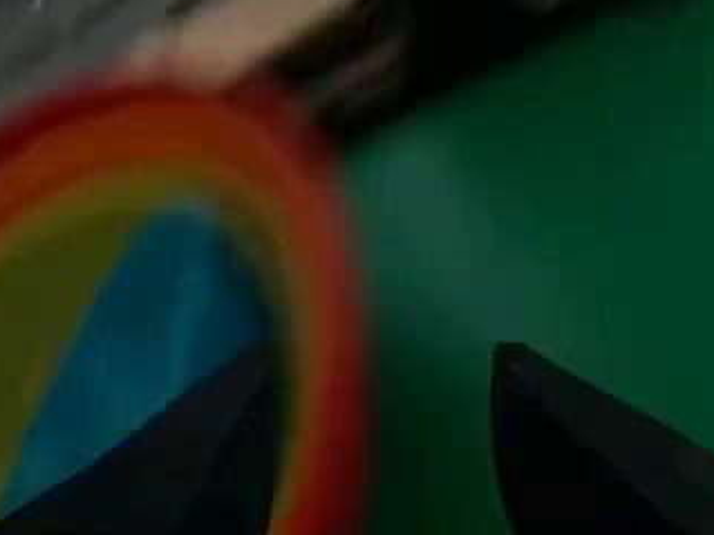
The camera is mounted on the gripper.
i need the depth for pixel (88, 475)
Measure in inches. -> It's 2.6 inches away.
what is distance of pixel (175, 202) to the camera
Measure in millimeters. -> Pixel (175, 202) sits about 246 millimeters away.
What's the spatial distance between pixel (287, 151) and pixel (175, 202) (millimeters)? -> Just about 61 millimeters.
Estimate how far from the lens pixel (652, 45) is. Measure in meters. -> It's roughly 0.292 meters from the lens.
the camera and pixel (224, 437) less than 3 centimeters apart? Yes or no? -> no
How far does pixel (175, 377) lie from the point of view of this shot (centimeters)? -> 20.9 centimeters from the camera.
